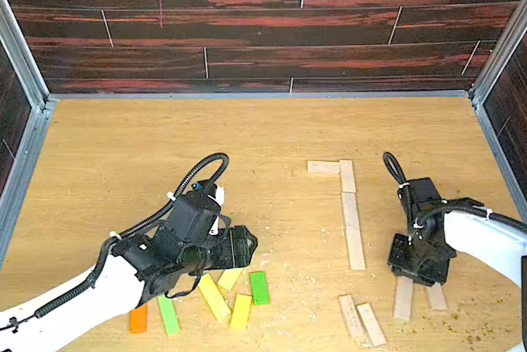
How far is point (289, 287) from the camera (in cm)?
89.4
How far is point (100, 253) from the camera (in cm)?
56.6
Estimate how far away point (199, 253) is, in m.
0.687
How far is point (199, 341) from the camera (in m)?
0.832
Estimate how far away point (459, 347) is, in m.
0.826
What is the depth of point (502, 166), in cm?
112.9
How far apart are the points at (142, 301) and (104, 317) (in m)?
0.058
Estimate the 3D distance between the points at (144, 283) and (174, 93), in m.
0.759
